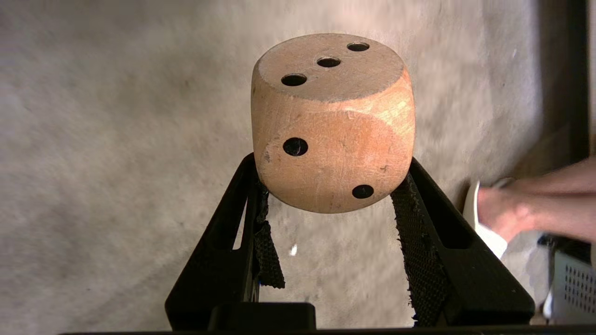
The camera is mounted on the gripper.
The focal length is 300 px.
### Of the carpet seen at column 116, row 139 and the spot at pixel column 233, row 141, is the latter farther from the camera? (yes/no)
yes

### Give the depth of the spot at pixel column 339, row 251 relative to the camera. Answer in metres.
Close to 0.578 m.

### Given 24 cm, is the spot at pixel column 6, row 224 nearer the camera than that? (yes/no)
no

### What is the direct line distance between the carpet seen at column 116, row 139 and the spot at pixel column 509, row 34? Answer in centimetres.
Approximately 76.4 cm.

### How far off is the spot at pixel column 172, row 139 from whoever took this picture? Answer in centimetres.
About 41.4 cm from the camera.

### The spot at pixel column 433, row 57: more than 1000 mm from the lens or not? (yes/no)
no

